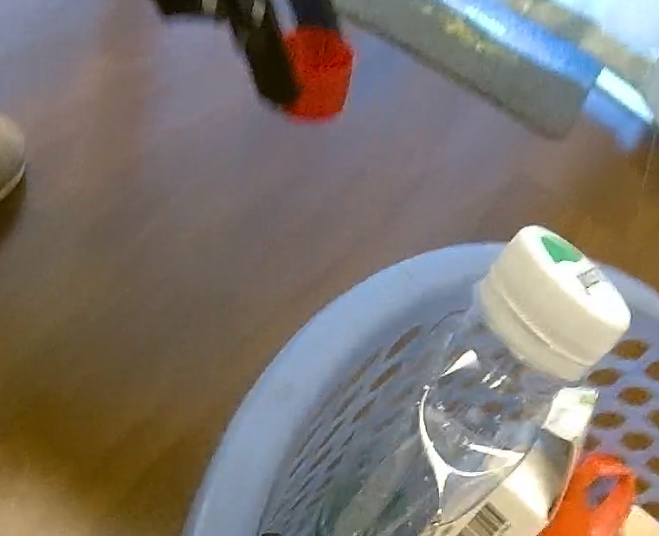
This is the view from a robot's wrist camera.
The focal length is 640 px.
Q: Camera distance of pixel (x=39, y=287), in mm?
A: 390 millimeters, roughly.
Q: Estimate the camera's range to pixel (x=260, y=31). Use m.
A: Around 0.261 meters.
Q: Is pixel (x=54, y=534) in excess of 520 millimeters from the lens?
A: No.
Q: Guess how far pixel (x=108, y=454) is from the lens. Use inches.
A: 12.8 inches from the camera.
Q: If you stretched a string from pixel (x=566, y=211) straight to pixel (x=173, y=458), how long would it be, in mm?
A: 488 millimeters or so.
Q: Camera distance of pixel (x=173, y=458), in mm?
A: Around 330 millimeters.
